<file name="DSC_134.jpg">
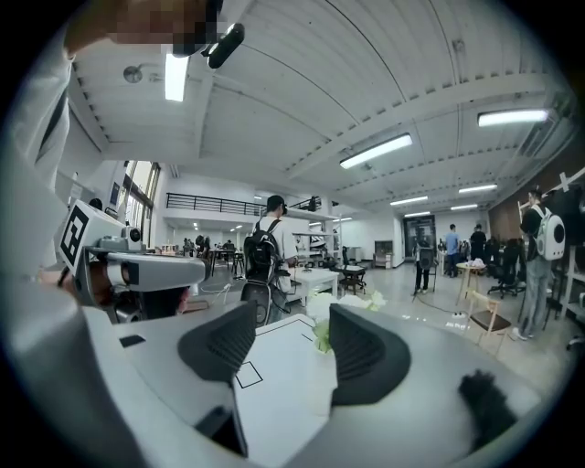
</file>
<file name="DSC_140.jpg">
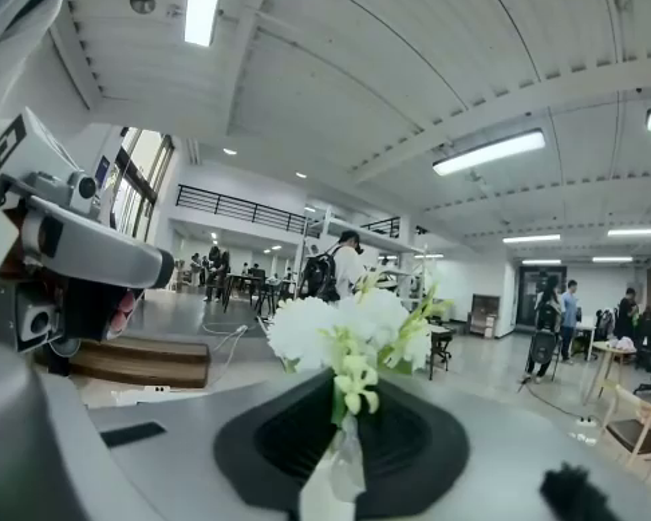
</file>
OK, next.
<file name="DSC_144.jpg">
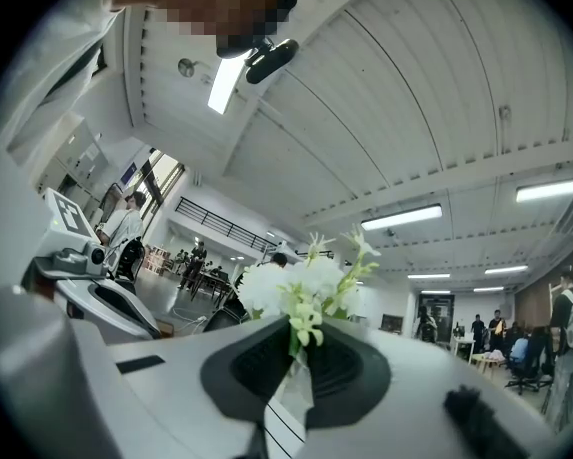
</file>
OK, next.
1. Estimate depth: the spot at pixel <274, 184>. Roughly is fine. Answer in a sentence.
The estimated depth of the spot at pixel <274, 184> from the camera is 2.8 meters.
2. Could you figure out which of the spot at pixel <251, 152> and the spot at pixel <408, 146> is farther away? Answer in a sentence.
From the camera's viewpoint, the farther of the spot at pixel <251, 152> and the spot at pixel <408, 146> is the spot at pixel <251, 152>.
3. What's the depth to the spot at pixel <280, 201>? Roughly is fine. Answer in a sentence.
Measured from the camera, the spot at pixel <280, 201> is 3.2 meters away.
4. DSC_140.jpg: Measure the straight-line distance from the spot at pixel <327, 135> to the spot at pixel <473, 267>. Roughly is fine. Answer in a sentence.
The distance from the spot at pixel <327, 135> to the spot at pixel <473, 267> is 5.4 meters.
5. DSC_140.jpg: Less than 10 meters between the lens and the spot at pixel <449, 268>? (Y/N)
Y.
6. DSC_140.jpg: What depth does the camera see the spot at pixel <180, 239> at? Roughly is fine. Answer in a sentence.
The distance between the lens and the spot at pixel <180, 239> is 7.1 meters.
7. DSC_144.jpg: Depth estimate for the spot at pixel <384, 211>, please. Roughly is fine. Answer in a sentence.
The camera sees the spot at pixel <384, 211> at a depth of 2.3 meters.
